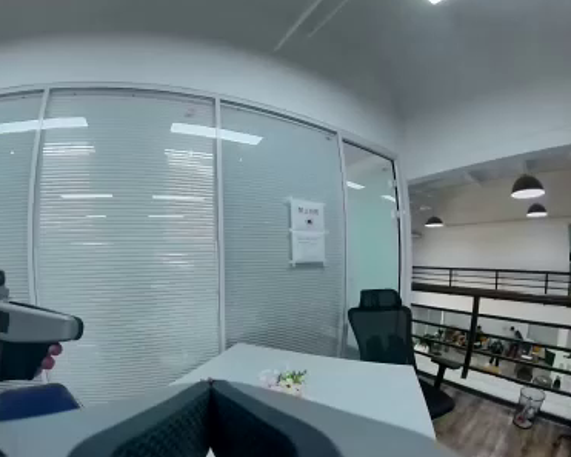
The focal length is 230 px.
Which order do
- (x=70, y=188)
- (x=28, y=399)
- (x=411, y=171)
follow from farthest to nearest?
(x=411, y=171) > (x=70, y=188) > (x=28, y=399)

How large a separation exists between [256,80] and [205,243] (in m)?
1.312

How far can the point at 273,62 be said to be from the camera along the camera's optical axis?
1.830 metres

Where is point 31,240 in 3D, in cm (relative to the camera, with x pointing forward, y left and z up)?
(72.3, 123.2, -0.1)

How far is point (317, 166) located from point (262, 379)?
160.6cm

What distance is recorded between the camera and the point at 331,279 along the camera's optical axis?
185.7 centimetres

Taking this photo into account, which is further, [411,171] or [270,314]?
[411,171]

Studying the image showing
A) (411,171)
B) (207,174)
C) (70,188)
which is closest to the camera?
(70,188)

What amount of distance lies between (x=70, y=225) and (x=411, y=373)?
185.1 cm

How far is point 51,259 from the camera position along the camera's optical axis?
0.782m

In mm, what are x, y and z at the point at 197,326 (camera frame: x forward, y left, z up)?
(1197, 491, -569)

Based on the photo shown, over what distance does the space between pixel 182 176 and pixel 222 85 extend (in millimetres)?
771

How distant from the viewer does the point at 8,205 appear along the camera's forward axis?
66.7cm

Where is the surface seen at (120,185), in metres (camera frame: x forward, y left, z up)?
(1.053, 0.858, 0.268)

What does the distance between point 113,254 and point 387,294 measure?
1938mm

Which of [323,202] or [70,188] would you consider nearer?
[70,188]

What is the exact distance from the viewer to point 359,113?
233.8 cm

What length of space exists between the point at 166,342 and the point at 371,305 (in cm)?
152.3

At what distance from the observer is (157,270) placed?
1.110 meters

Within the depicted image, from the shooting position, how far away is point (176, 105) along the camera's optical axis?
1304 millimetres

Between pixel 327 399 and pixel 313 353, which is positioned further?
pixel 313 353

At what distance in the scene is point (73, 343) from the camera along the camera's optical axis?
76.8 cm

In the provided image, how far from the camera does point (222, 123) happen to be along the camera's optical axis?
147.2cm
